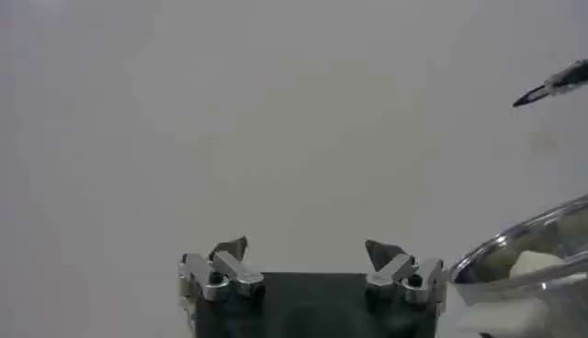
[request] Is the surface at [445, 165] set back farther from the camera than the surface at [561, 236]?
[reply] Yes
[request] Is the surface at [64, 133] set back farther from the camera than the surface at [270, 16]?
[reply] No
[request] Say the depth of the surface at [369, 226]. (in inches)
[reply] 27.8 inches
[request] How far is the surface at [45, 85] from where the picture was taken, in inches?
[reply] 28.3 inches
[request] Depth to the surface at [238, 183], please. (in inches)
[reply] 27.8 inches
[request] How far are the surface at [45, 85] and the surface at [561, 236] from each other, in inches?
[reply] 42.8 inches
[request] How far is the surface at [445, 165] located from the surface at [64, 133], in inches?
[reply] 36.5 inches
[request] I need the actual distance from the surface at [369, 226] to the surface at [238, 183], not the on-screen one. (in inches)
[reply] 12.7 inches
